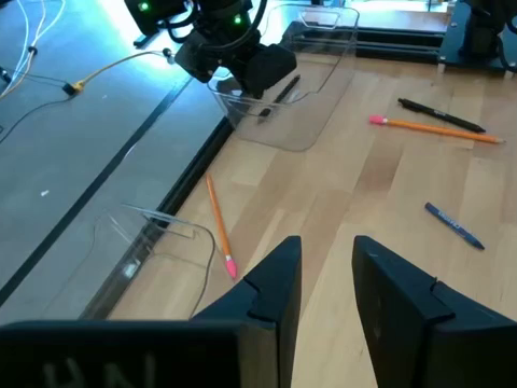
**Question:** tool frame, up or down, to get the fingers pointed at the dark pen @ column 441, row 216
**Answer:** down

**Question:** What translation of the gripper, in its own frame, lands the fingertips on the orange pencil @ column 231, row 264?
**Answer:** left 0.095 meters, down 0.183 meters, forward 0.303 meters

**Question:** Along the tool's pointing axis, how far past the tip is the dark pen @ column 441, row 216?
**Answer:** approximately 0.319 meters

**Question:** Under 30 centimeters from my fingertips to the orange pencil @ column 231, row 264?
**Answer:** no

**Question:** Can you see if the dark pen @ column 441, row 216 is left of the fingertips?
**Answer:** no

